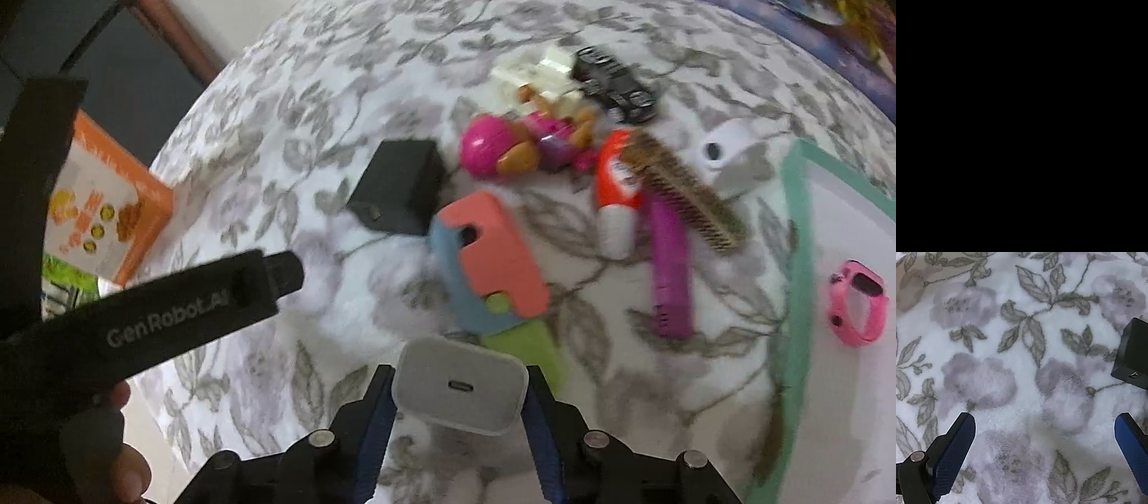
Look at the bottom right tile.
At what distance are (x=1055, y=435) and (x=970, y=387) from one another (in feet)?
0.270

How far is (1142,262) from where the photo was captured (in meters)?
0.192

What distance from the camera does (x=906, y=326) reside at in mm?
189

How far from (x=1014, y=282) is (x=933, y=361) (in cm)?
11.3

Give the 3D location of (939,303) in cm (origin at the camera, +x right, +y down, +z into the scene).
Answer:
(-9.0, -7.7, 19.2)

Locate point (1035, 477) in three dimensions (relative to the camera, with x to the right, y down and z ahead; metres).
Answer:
(0.009, 0.082, 0.153)

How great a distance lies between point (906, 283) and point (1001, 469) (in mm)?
235

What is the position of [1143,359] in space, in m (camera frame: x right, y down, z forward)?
(0.097, -0.014, 0.140)

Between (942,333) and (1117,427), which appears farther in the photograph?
(942,333)

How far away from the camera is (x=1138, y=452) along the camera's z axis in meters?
0.080

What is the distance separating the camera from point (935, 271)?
20.3 cm

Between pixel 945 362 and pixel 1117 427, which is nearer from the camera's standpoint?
pixel 1117 427

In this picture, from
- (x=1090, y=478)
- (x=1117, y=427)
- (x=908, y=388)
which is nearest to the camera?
(x=1117, y=427)

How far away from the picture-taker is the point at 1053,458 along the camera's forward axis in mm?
155

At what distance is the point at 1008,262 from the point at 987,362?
0.115m

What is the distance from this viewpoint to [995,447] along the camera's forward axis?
0.522 ft

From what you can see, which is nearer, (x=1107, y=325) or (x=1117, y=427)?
(x=1117, y=427)

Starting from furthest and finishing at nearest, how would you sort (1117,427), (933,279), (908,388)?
(933,279), (908,388), (1117,427)

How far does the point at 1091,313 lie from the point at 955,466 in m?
0.171

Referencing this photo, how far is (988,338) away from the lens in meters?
0.179

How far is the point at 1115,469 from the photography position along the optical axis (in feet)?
0.489

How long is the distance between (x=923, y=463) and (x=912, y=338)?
0.153 metres

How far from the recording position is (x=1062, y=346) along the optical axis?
17.4 centimetres
